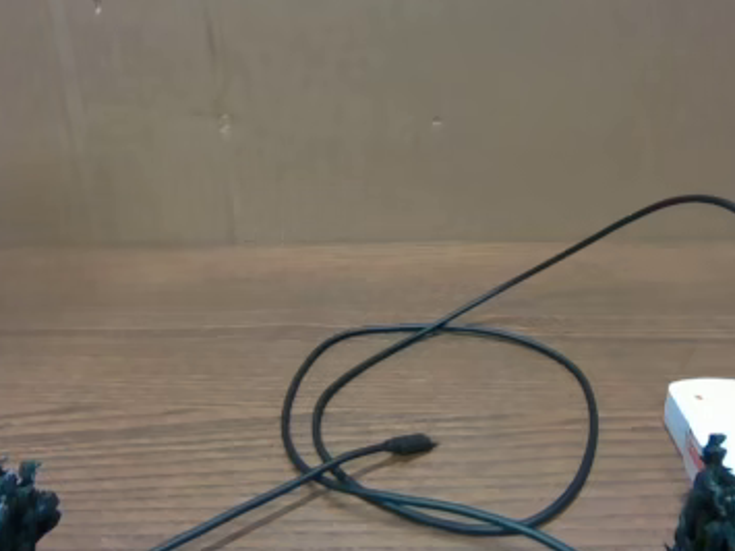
- camera to pixel (398, 264) distance pls
No need to be exact. Say it as you would aloud.
- fifty-nine centimetres
- Give the depth of pixel (280, 119) relative to the camera. No need to be exact. Say it as you would aloud.
- sixty centimetres
- 100 centimetres: is pixel (210, 110) farther than that from the camera?
- no
- Find which of pixel (228, 332) and pixel (692, 504) lies farther from the camera.
- pixel (228, 332)
